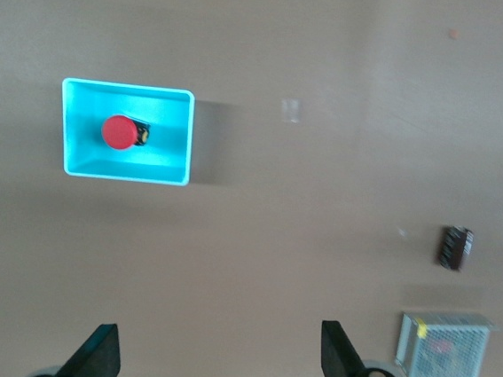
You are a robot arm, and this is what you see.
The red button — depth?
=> The distance between the lens and the red button is 38.2 centimetres.
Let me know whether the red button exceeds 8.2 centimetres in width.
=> No.
